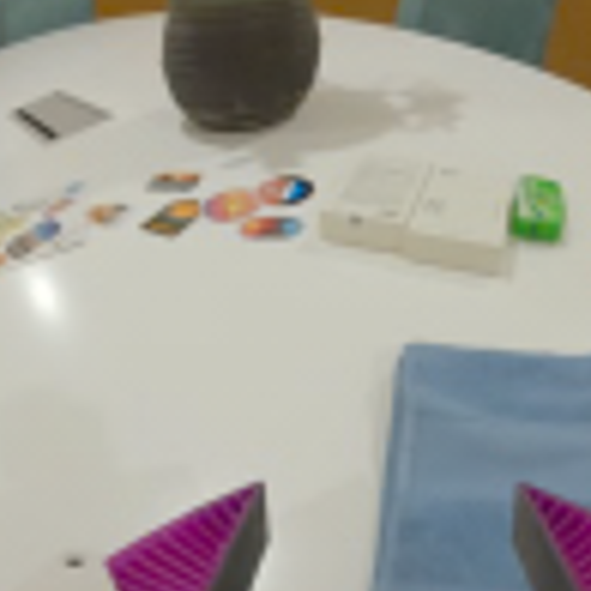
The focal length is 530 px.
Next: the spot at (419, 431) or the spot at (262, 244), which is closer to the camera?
the spot at (419, 431)
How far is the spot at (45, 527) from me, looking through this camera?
26.5cm
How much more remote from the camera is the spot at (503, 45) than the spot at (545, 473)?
96.3cm
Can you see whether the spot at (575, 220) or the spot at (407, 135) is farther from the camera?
the spot at (407, 135)
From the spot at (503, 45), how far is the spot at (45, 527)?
141.1cm
